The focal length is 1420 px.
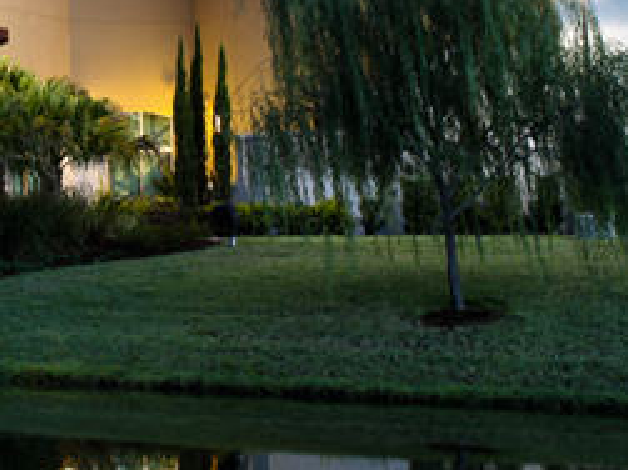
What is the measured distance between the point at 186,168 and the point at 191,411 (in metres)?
14.2

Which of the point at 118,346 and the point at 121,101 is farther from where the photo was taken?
the point at 121,101

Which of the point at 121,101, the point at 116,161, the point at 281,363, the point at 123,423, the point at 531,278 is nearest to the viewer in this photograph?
the point at 123,423

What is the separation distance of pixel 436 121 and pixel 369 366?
9.72 feet

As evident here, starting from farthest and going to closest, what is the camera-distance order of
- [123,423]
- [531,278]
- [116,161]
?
1. [116,161]
2. [531,278]
3. [123,423]

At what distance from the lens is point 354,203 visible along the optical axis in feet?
86.9

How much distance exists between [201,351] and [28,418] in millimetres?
3779

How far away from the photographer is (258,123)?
18165 millimetres

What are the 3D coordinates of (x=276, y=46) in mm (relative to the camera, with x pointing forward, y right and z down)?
(17573, -460, -2295)

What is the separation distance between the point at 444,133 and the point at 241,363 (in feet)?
11.8

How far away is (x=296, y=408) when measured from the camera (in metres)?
15.3

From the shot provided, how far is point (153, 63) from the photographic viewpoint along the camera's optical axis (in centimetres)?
3347

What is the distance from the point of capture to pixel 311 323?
60.3ft

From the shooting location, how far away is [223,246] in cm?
2492

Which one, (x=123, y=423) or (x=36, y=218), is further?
(x=36, y=218)

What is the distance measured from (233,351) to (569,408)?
4085mm

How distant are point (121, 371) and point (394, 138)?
4214mm

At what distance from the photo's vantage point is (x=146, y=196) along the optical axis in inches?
1182

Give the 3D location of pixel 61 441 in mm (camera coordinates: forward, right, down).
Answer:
(12668, -2234, 1864)

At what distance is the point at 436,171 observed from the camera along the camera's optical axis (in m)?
17.7

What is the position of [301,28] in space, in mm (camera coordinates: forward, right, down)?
(17335, -161, -2466)

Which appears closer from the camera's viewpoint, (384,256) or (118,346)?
(118,346)

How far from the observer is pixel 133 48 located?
109ft
